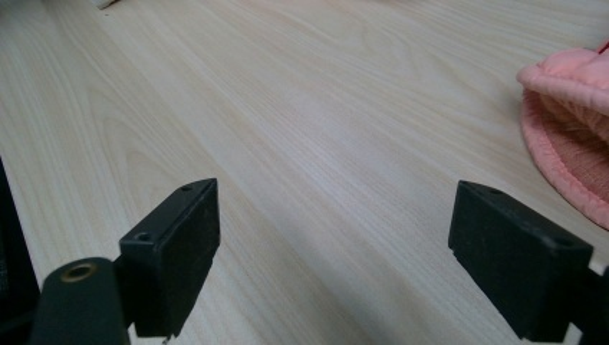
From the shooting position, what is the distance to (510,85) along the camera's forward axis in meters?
0.182

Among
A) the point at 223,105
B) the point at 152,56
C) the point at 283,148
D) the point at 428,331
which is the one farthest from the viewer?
the point at 152,56

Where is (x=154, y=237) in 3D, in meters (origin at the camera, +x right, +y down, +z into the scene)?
(-0.031, 0.014, 0.065)

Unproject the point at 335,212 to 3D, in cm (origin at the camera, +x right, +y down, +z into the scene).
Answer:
(1.5, 2.0, 15.4)

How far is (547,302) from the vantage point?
0.062 meters

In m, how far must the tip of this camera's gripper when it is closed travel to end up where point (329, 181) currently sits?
0.051

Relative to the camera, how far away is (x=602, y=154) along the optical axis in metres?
0.133

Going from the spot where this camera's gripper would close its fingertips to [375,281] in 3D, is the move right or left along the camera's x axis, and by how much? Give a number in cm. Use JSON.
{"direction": "right", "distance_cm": 2.2}

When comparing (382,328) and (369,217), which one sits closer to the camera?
(382,328)

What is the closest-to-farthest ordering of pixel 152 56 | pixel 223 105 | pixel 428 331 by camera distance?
pixel 428 331, pixel 223 105, pixel 152 56

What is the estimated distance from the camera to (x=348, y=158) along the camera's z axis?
17.0 centimetres

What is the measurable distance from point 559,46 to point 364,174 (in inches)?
6.06

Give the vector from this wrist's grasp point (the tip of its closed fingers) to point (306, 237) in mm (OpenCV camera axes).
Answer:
(-8, 25, 36)

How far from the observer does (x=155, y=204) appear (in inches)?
6.68

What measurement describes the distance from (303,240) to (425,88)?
0.119m

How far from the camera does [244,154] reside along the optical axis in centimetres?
18.1

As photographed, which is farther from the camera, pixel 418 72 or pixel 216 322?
pixel 418 72

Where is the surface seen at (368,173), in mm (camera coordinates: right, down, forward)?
(34, 0, 163)

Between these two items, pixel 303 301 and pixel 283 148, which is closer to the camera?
pixel 303 301

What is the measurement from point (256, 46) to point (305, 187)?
0.426 ft

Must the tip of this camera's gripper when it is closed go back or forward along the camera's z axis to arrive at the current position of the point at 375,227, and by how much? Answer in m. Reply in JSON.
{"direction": "forward", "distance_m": 0.034}

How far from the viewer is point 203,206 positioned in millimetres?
86

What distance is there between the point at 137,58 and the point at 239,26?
0.085m

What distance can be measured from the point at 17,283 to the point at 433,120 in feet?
0.765

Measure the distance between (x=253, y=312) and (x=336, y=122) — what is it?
0.111 metres

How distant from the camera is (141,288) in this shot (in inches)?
2.57

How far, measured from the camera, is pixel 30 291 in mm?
150
